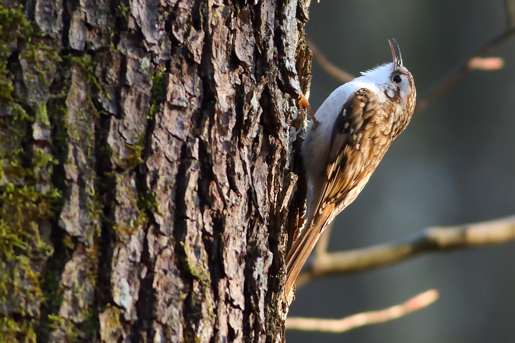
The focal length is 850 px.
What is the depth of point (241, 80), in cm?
29.3
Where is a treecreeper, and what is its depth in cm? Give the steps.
Position in the image: (349, 147)
Endpoints: (285, 293), (399, 48)
Size in the image = √((399 − 285)² + (293 − 48)²) = 270 px
True size ≈ 12.9 cm
Distance from the camera = focal length × true size ÷ size in the image = 850 × 12.9 ÷ 270 = 40.6 cm
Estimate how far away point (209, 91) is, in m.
0.283
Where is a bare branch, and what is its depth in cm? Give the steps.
Position in the image: (362, 316)
Endpoints: (286, 328), (438, 297)
Size in the image = √((438 − 286)² + (328 − 297)²) = 155 px
True size ≈ 7.8 cm
Distance from the camera = focal length × true size ÷ size in the image = 850 × 7.8 ÷ 155 = 42.8 cm
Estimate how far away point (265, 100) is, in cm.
30.2
